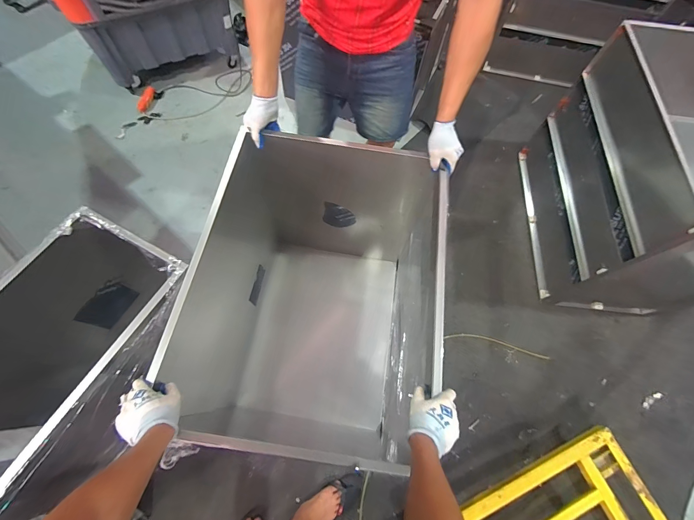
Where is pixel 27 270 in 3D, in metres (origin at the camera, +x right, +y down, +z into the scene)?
(-0.713, 0.023, 0.698)

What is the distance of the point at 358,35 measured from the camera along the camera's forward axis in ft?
2.934

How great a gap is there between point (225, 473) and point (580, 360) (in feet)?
5.008

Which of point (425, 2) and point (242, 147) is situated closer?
point (242, 147)

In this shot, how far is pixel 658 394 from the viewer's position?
4.501 feet

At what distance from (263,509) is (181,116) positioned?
2020mm

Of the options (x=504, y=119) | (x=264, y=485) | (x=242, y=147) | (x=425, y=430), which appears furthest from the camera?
(x=504, y=119)

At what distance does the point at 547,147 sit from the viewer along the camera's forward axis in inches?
64.05

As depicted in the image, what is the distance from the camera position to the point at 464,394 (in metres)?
1.347

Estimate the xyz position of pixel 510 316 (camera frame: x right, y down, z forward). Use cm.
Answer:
(75.6, 26.0, 144.3)

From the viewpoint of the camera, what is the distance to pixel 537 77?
6.641 feet

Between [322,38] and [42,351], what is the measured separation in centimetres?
115.6

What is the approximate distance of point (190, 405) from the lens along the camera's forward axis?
737 millimetres

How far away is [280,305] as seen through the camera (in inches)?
57.33

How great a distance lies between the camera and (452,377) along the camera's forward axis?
1.384 m

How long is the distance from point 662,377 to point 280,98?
239.1cm

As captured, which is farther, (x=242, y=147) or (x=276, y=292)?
(x=276, y=292)

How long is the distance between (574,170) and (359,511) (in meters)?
1.648

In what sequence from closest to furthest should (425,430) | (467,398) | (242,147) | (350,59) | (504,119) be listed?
(425,430), (242,147), (350,59), (467,398), (504,119)

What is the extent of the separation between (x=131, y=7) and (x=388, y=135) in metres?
1.415

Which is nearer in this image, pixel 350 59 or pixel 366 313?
pixel 350 59

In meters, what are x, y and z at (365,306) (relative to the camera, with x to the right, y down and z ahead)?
(0.084, 0.213, 1.422)

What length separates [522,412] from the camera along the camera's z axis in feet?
4.231
